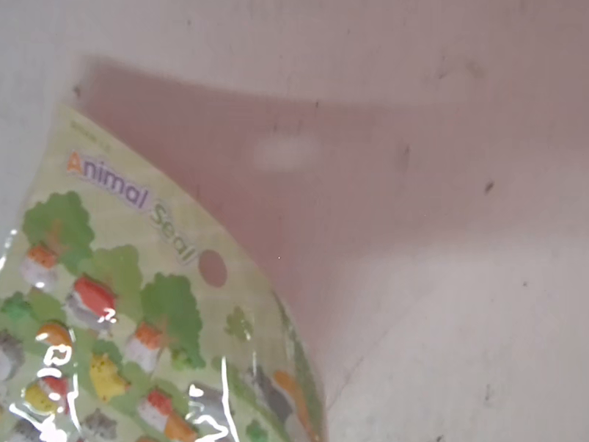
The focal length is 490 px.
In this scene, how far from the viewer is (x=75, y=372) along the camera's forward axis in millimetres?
127

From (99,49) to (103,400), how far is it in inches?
3.14

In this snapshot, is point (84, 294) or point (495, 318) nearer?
point (84, 294)

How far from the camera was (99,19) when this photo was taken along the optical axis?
0.385ft

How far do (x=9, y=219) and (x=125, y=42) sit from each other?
0.163ft

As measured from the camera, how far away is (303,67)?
0.403 ft

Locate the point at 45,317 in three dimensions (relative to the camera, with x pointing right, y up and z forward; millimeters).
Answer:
(-60, -22, 125)

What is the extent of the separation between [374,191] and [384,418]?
6.5 cm

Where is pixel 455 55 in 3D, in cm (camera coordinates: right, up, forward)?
(4.2, 4.0, 12.4)

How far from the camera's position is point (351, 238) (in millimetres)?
134

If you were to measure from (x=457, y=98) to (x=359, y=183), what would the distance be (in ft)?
0.109

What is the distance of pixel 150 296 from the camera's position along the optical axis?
0.120m

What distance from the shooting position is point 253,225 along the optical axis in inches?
5.17

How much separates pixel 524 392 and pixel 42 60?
0.158 meters

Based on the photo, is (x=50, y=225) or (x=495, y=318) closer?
(x=50, y=225)

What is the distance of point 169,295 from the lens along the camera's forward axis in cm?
11.9

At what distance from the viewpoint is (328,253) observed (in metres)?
0.135

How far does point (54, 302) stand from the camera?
0.407 ft

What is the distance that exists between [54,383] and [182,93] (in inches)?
2.93

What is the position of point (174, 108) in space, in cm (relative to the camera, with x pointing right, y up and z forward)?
(-2.9, 2.6, 12.3)
